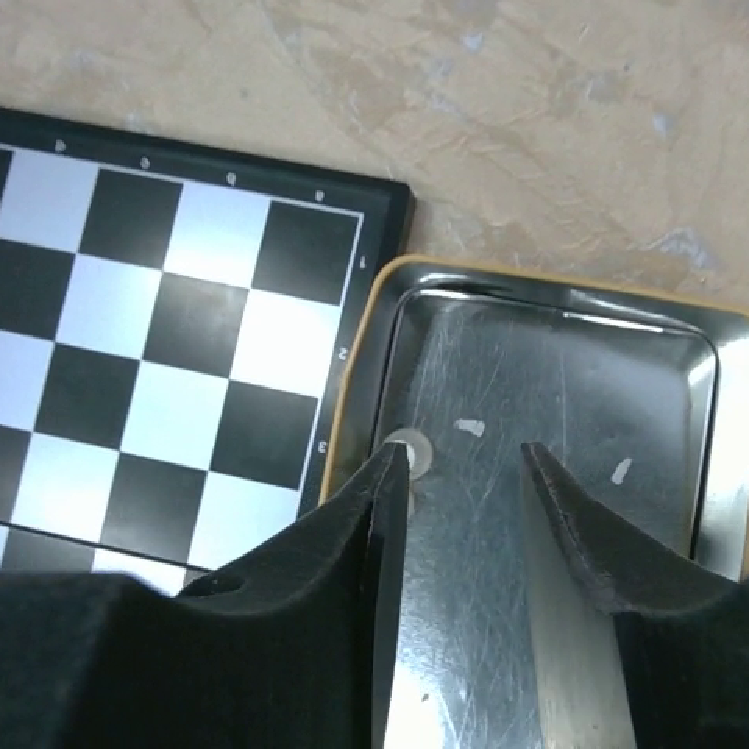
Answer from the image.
The z-distance from the camera to the metal tray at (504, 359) is 24 centimeters.
Horizontally, the metal tray is offset from the gripper to the right.
